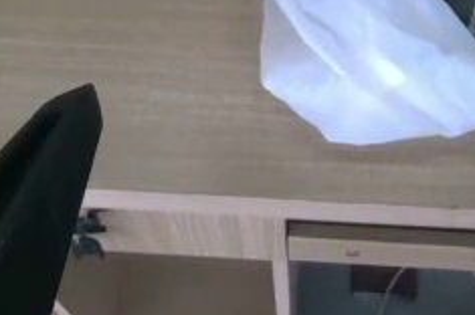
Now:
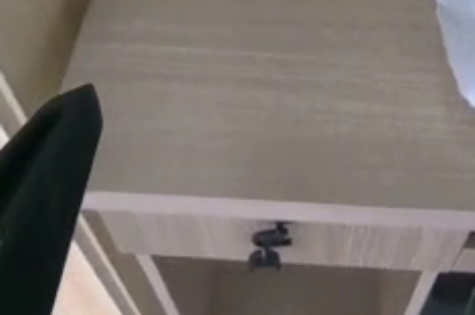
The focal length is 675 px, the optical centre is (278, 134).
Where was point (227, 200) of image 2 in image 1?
hidden
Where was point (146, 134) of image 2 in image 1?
out of view
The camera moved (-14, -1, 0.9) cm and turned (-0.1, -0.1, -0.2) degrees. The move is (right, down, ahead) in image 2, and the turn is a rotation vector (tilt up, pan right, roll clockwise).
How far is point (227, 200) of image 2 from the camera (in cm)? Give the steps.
Match in image 1: hidden, so can't triangulate
Depth by eye ≈ 45.9 cm
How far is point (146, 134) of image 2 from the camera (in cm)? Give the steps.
Match in image 1: out of view, so can't triangulate
Depth by eye ≈ 48.5 cm
